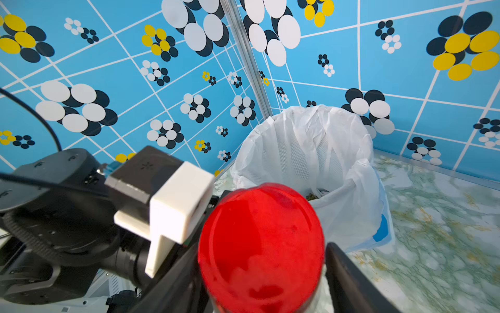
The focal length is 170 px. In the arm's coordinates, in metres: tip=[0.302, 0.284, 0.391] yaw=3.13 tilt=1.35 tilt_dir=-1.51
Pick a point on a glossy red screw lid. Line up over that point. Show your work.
Glossy red screw lid: pixel (261, 249)
Going straight down, the gripper lands at: (260, 252)
Gap right in the image ≈ 0.007 m
Gap up in the image ≈ -0.008 m
Image right, in the arm's axes = (cos(yaw), sin(yaw)) = (cos(3.13), sin(3.13)) = (-1.000, 0.012)
Image up, in the arm's axes = (-sin(yaw), cos(yaw)) = (-0.012, -1.000)
Move = gap right × image right + gap up × image up = 0.007 × (-1.000, 0.012) + (-0.008) × (-0.012, -1.000) = (-0.007, 0.008) m
New position = tip + move = (0.302, 0.284) + (-0.007, 0.008) = (0.295, 0.292) m
Length of the move = √((-0.007)² + 0.008²) = 0.011 m
Lined up already (within 0.02 m)? 0.011 < 0.02, so yes
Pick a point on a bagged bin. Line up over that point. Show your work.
Bagged bin: pixel (308, 150)
Going straight down, the gripper lands at: (260, 252)
Gap right in the image ≈ 0.061 m
Gap up in the image ≈ 0.298 m
Image right, in the arm's axes = (cos(yaw), sin(yaw)) = (cos(3.13), sin(3.13)) = (-1.000, 0.012)
Image up, in the arm's axes = (-sin(yaw), cos(yaw)) = (-0.012, -1.000)
Move = gap right × image right + gap up × image up = 0.061 × (-1.000, 0.012) + 0.298 × (-0.012, -1.000) = (-0.065, -0.297) m
New position = tip + move = (0.302, 0.284) + (-0.065, -0.297) = (0.237, -0.013) m
Length of the move = √((-0.065)² + (-0.297)²) = 0.304 m
Lined up already (within 0.02 m)? 0.304 ≥ 0.02, so no
